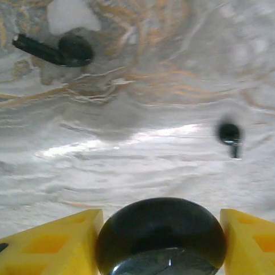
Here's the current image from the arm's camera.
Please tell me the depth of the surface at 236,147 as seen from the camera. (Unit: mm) I'd say 155 mm.
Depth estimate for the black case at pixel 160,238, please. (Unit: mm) Close to 65 mm.
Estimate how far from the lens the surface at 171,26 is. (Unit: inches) Somewhere near 4.4 in.
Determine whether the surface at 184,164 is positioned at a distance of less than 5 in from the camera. no
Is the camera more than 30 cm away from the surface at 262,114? no
